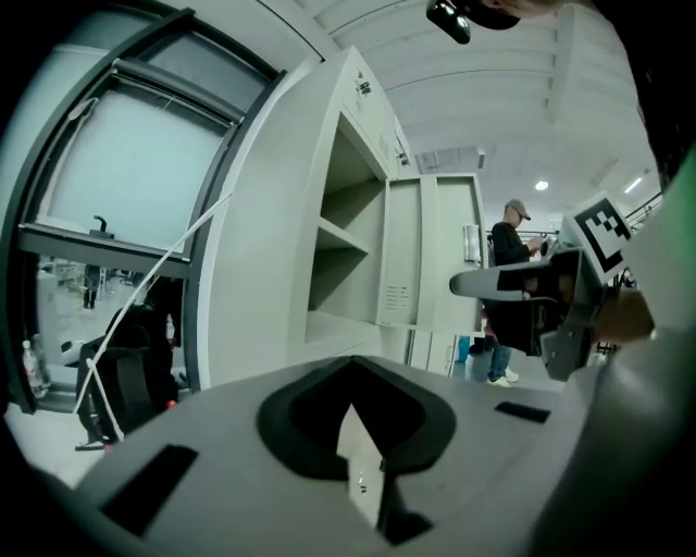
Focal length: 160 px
camera to point [271, 196] distance pls
(Unit: centimetres) Roughly is fine. Don't use digits.
Twenty-five centimetres.
whats closer to the camera point [198, 274] or point [306, 137]
Point [306, 137].
Distance of point [266, 268] from the lens, in centimetres? Roughly is fine. Don't use digits.
Twenty-two centimetres.
At what distance from the camera does point [272, 138] appear, in centimetres? Roughly is fine. Don't use digits.
Thirty-two centimetres.
If I'm looking through this camera, how far away is point [318, 258], in centimetres? Roughly is fine. Don't use digits.
Fifty-six centimetres.
